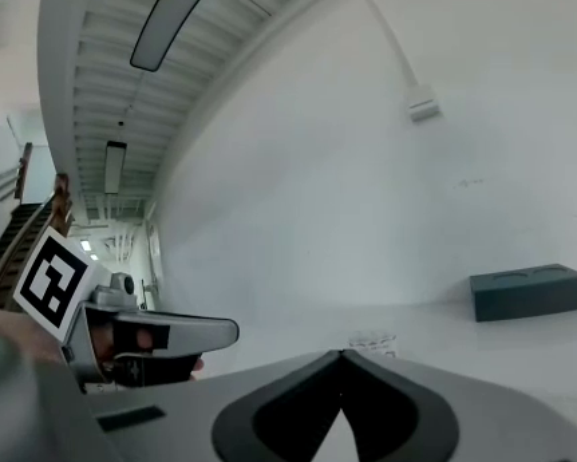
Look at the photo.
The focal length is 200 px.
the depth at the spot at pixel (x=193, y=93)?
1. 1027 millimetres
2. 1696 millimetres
2

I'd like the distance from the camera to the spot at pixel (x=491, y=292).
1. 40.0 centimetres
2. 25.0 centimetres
2

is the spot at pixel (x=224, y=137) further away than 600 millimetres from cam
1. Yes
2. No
1

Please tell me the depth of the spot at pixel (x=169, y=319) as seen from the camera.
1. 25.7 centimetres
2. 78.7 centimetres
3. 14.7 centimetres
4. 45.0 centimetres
3

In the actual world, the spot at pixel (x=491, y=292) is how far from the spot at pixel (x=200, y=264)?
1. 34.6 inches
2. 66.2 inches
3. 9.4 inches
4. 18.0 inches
2

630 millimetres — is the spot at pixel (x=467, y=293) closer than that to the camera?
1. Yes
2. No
1

